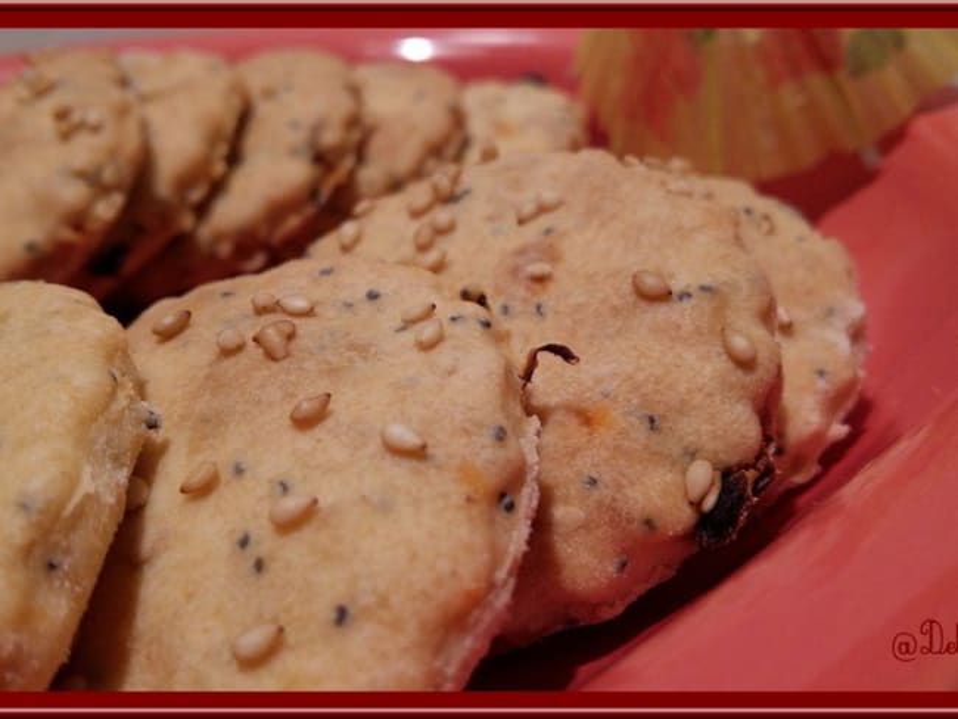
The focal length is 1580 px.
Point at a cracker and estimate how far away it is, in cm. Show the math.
Pixel: (621, 349)
Endpoints: (523, 155), (683, 557)
Span in pixels = √((683 − 523)² + (557 − 155)²) = 433 px
True span ≈ 4.0 cm
Distance = focal length × true span / span in pixels = 1580 × 4.0 / 433 = 14.6 cm
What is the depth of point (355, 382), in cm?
13.7
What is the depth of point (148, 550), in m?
0.14
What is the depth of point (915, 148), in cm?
18.9
